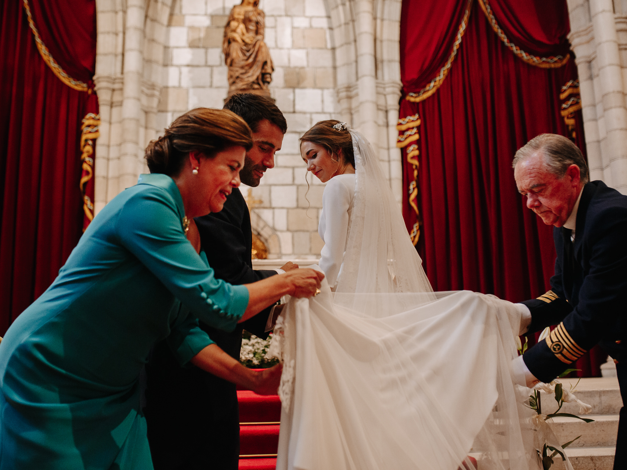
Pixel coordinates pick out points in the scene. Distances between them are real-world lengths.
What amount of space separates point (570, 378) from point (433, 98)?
12.9 ft

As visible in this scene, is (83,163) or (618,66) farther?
(83,163)

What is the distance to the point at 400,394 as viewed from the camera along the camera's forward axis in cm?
174

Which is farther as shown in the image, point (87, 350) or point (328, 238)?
point (328, 238)

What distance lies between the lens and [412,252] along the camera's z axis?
2.56 metres

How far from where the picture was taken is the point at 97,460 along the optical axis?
1259 millimetres

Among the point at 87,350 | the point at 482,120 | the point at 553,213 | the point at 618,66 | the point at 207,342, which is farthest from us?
the point at 482,120

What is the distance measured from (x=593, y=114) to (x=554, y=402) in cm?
364

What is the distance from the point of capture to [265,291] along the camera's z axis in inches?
55.8

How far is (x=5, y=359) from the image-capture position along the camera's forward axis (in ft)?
4.04

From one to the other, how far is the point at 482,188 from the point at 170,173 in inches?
224

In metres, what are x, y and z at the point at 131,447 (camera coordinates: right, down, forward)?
(-0.51, 0.60, 1.37)

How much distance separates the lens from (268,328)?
1816 mm

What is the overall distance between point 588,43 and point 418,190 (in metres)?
2.62

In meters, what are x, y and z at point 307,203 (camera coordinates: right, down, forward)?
(-0.10, -0.48, 7.40)

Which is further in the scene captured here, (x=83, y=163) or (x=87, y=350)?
(x=83, y=163)

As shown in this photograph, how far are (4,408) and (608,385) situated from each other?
188 inches

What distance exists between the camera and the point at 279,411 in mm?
3574

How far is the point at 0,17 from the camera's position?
677 cm

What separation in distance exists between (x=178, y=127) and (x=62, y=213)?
19.1ft

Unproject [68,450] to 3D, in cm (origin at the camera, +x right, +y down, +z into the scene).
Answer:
(-60, 53, 120)

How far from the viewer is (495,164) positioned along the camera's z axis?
20.9 ft

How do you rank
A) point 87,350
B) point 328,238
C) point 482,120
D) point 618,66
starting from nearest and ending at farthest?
point 87,350, point 328,238, point 618,66, point 482,120
